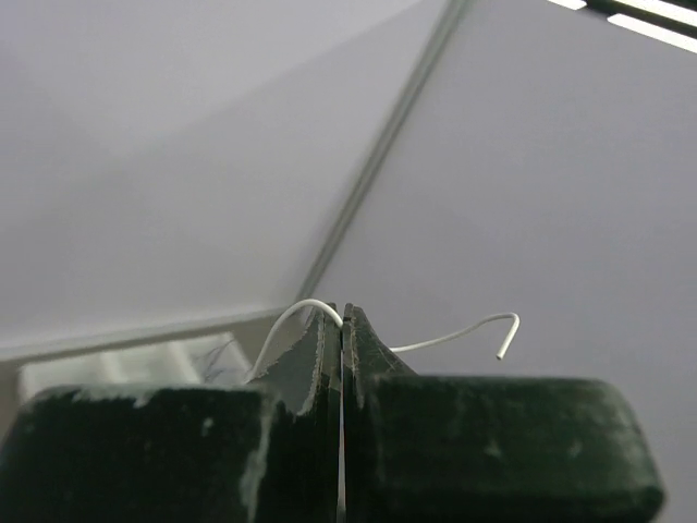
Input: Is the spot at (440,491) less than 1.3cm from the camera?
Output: no
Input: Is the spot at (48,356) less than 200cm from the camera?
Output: yes
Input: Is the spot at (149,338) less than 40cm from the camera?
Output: no
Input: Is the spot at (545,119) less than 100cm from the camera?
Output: yes
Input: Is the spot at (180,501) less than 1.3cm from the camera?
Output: no
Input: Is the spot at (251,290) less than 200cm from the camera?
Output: yes
